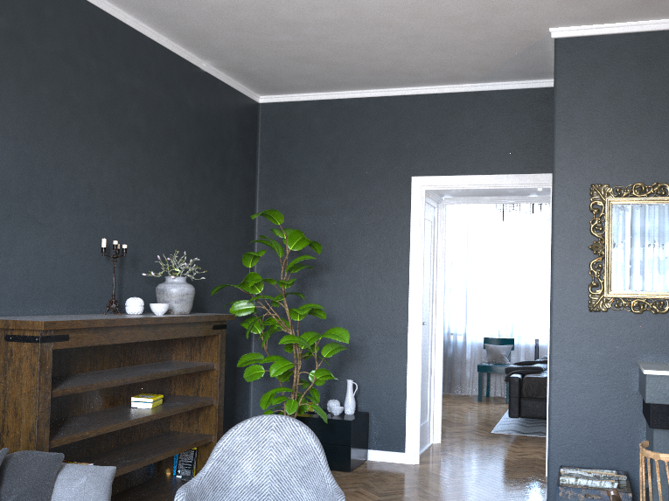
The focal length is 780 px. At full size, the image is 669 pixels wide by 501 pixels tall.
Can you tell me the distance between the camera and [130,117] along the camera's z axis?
485 centimetres

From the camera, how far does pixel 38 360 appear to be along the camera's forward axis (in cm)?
342

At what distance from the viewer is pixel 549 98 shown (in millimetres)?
5941

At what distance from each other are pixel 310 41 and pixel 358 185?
150 centimetres

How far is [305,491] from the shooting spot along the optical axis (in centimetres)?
308

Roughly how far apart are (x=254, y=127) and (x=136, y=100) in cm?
180

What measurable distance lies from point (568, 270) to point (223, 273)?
8.75 ft

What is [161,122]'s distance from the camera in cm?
519

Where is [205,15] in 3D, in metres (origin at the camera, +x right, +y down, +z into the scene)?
(-0.78, -1.43, 4.77)

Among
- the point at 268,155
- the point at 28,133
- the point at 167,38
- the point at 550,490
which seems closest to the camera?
the point at 28,133

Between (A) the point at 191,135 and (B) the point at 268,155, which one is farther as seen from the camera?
(B) the point at 268,155

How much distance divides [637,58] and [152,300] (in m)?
3.39

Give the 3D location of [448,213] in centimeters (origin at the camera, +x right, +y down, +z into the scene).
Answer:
(158, -51, 1076)

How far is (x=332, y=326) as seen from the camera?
20.9 ft

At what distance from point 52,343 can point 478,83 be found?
12.9ft

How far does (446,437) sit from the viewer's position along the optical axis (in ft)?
23.8

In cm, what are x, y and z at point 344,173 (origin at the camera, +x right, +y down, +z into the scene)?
(9, -64, 642)

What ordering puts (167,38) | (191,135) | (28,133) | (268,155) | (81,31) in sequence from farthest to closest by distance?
(268,155)
(191,135)
(167,38)
(81,31)
(28,133)

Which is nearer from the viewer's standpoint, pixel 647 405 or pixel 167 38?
pixel 647 405

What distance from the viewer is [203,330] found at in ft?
16.0

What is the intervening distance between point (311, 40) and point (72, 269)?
217 centimetres

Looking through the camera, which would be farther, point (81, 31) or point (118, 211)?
point (118, 211)

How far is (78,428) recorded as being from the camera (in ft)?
12.7
